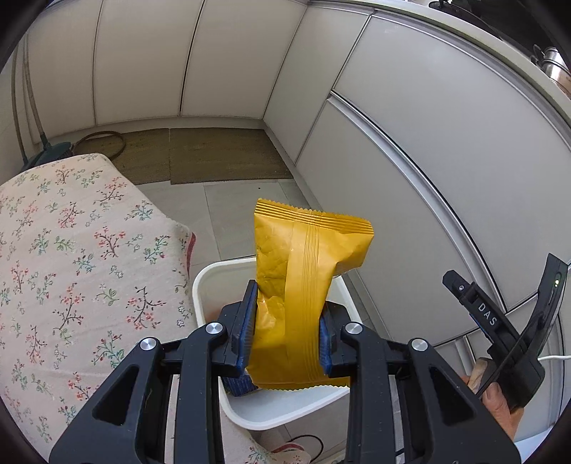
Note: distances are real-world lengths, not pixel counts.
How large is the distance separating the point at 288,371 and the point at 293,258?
0.174 ft

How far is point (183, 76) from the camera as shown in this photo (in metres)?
0.640

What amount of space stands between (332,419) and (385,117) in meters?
0.758

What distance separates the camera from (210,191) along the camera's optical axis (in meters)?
0.708

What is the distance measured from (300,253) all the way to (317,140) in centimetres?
65.4

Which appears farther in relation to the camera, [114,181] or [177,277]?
[114,181]

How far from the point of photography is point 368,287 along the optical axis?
22.26 inches

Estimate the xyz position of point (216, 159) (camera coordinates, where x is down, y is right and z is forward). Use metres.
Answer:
(-0.293, -0.275, 0.812)

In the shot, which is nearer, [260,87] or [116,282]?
[116,282]

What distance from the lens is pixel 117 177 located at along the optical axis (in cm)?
31.0

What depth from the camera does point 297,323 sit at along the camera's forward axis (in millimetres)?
88

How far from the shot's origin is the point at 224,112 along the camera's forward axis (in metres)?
0.869

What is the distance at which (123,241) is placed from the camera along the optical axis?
0.821 feet

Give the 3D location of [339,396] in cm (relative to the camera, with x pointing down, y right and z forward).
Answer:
(21.1, 7.0, 22.1)

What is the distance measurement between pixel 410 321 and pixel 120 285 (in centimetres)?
57.9

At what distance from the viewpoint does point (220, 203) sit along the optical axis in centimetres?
69.4

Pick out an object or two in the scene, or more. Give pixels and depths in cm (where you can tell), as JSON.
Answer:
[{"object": "white trash bin", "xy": [214, 275], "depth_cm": 28.3}, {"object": "yellow snack bag", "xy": [304, 285], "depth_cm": 9.3}, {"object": "floral cloth", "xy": [71, 256]}, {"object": "brown mat", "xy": [221, 153], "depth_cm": 84.6}]

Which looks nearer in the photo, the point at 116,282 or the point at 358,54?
the point at 116,282
